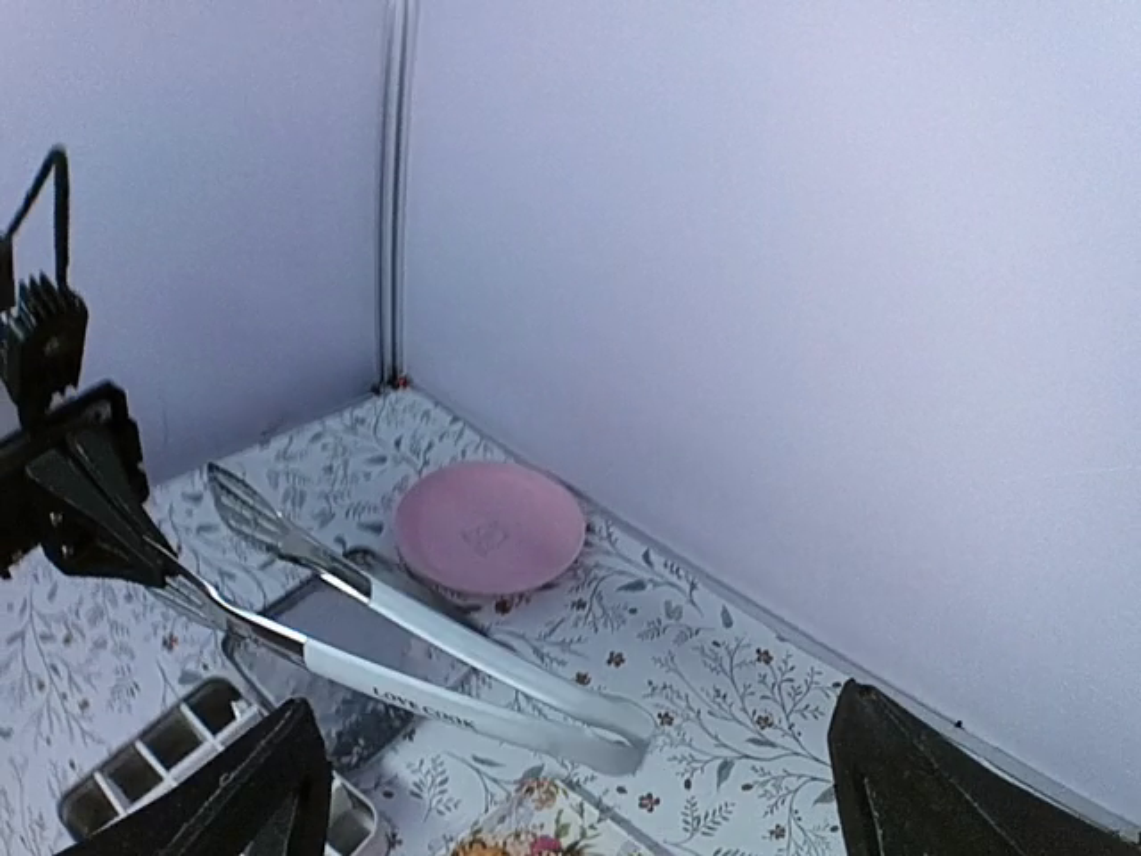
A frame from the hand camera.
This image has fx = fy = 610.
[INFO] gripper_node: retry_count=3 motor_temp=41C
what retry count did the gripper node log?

3 retries

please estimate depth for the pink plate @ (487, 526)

63.9 centimetres

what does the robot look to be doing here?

A black gripper on the left seems to be holding or moving a pair of kitchen tongs over the table.

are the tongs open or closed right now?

The tongs are open, with their two arms spread apart.

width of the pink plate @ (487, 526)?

19.9 centimetres

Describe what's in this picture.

A black gripper at the left holds metal and white tongs above a floral-patterned surface with a pink plate, a compartment tray and a dark flat tray-like item, with plain pale walls behind.

